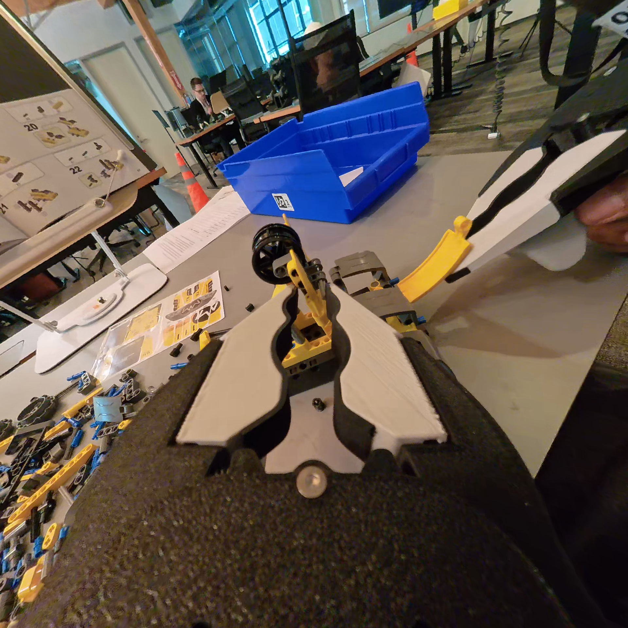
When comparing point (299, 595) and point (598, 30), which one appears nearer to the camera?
point (299, 595)

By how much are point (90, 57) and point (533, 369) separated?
26.664 ft

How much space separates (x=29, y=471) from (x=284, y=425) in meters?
0.330

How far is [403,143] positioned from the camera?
36.9 centimetres

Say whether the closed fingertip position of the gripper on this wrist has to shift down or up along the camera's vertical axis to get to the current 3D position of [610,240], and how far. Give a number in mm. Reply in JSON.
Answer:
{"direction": "up", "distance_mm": 35}

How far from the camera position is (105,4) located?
4724mm

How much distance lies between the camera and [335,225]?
1.263 ft

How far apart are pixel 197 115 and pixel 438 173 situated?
483.2 centimetres

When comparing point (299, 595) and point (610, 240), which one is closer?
point (299, 595)

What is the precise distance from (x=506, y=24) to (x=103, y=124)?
6.517 m

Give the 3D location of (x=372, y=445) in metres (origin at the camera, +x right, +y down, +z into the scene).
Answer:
(0.015, 0.034, 0.068)

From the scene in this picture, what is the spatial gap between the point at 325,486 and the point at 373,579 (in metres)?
0.015

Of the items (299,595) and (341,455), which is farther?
(341,455)

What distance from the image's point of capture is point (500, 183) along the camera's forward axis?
184 millimetres

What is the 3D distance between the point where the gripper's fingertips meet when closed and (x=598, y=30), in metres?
1.573

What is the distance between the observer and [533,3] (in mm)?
3716

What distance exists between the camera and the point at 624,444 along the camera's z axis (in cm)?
19.8

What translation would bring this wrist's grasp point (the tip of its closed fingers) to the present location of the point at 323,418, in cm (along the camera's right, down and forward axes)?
(0.7, 8.9, 3.7)

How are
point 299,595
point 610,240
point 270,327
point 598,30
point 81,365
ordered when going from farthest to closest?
1. point 598,30
2. point 81,365
3. point 610,240
4. point 270,327
5. point 299,595

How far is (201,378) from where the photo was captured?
79 mm

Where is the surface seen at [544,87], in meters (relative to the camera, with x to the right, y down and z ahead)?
(2.028, -1.991, 2.319)

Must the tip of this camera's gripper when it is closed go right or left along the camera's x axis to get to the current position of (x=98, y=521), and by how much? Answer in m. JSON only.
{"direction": "left", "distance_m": 0.041}

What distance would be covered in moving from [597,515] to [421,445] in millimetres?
222

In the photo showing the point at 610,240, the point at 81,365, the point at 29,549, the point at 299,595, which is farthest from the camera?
the point at 81,365

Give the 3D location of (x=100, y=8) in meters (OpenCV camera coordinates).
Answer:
(-3.919, -5.612, 4.838)

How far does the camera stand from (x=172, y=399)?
2.87 inches

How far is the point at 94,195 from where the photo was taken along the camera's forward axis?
14.11 inches
